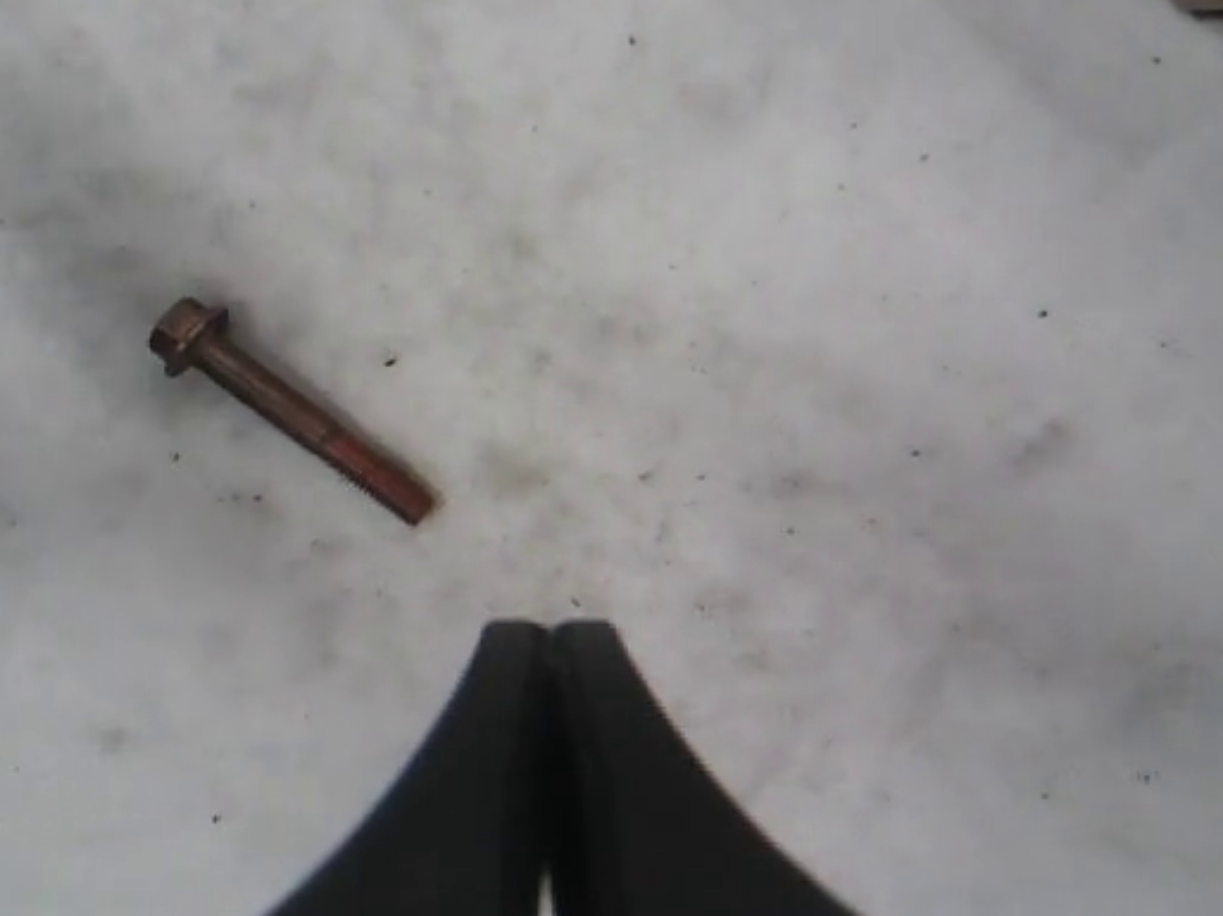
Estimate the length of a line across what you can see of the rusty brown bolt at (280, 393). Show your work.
Real span: about 7.4 cm
Edge pixels: (159, 318), (432, 488)
Span in the image = sqrt((432 - 159)^2 + (488 - 318)^2) = 322 px
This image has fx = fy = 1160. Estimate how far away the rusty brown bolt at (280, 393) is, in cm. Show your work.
Distance from the camera = focal length * real span / span in the image = 1160 * 7.4 / 322 = 26.7 cm
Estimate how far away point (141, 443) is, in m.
0.291
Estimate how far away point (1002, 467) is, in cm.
24.8
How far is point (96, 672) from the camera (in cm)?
31.0
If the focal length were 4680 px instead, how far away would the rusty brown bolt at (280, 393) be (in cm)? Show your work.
Distance from the camera = focal length * real span / span in the image = 4680 * 7.4 / 322 = 107.6 cm
